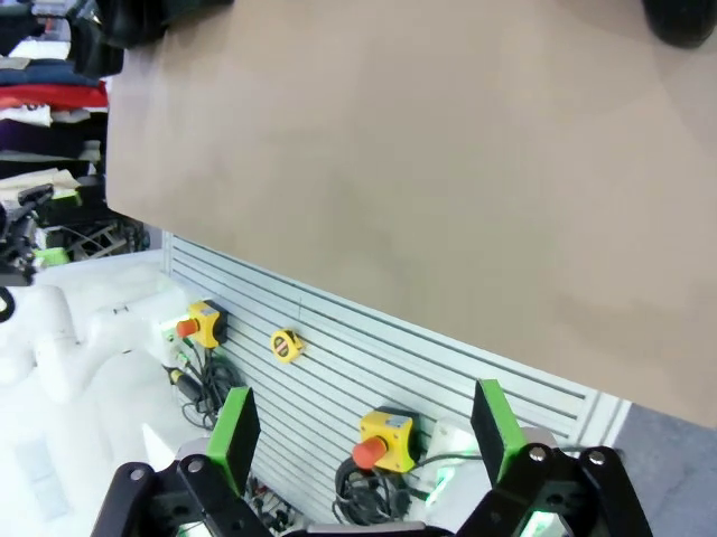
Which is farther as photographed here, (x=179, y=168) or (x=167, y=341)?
(x=167, y=341)

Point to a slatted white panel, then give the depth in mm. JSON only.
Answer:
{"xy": [336, 369], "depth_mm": 673}

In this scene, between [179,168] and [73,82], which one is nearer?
[179,168]

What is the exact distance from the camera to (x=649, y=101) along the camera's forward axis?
0.765ft

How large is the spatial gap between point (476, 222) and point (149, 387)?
86.99 inches

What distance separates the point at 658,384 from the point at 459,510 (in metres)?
0.28

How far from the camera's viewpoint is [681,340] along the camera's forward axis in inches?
9.72

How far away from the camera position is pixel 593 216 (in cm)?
28.2

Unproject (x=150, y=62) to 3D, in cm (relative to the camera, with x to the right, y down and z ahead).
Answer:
(-41.2, -43.0, 66.3)

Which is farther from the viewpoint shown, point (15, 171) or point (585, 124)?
point (15, 171)

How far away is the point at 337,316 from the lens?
0.65m

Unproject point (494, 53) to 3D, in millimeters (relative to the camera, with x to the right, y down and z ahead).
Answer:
(119, -194, 302)

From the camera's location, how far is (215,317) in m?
0.83

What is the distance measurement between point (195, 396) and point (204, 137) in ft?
2.16

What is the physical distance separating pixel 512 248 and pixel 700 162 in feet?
0.59

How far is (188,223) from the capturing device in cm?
63.3

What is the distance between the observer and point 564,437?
44.4 centimetres

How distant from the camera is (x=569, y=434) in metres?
0.44
